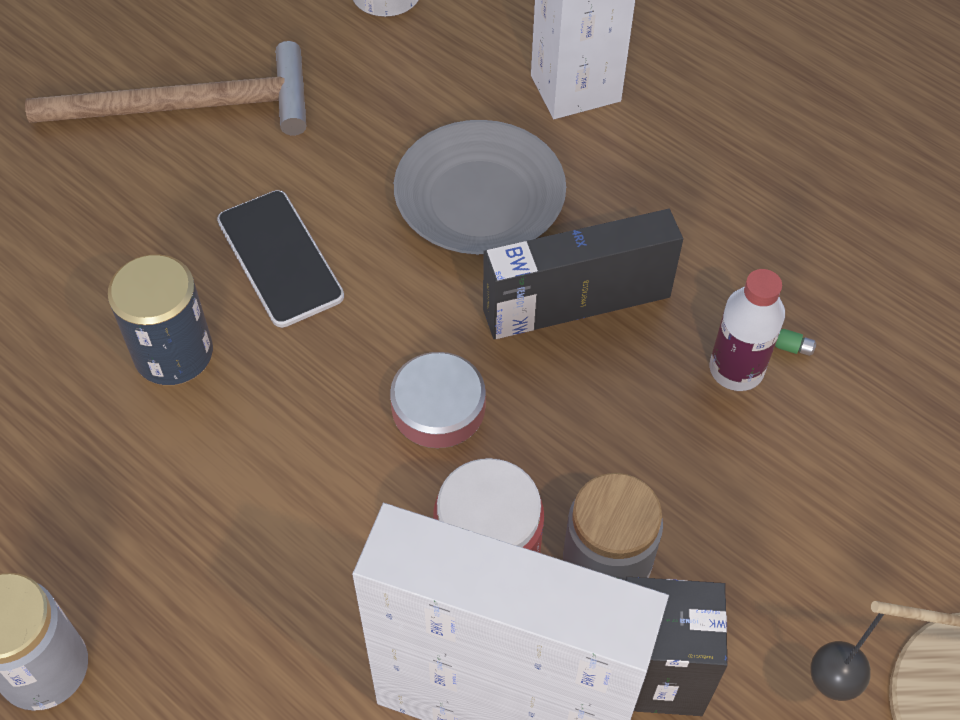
Which is farther away in this picture, the box @ (580, 273) or the hammer @ (190, 96)?

The hammer

Point (529, 543) is how far from the camera? Use cm. No need to be exact.

Roughly 101 cm

Need to know if the jar @ (614, 527) is further from the camera than point (264, 206). (yes/no)

No

How far does the box @ (580, 273) sit from the hammer @ (190, 96)? Use cm. No need to be exact.

Roughly 48 cm

Estimate the distance between the camera and point (568, 339). Use cm. No need to be exact.

Roughly 125 cm

I want to know how far point (209, 658) is from the camera. Use cm. No need to be exact.

Roughly 109 cm

quick q: point (37, 546) under 50 cm from the cam? (yes/no)

No

